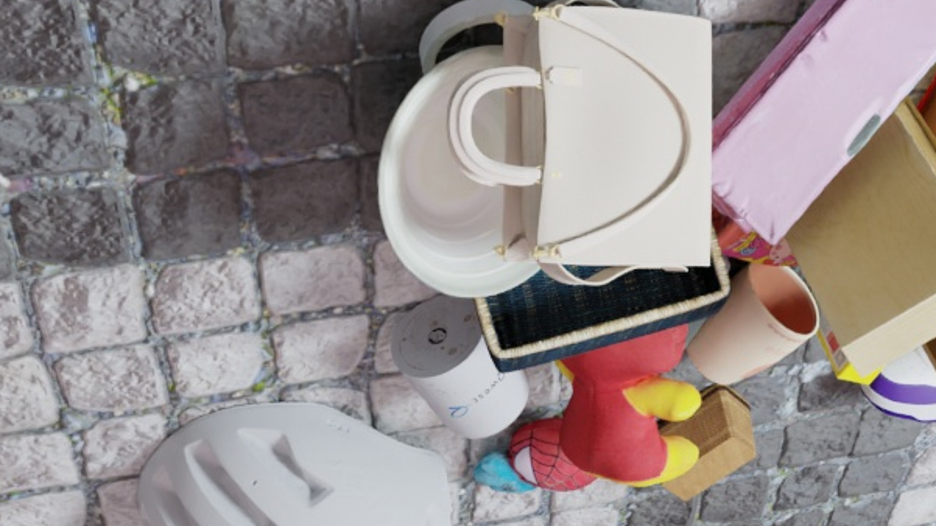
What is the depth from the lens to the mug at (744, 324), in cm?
128.6
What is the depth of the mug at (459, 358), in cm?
119.9
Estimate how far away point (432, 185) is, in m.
0.979
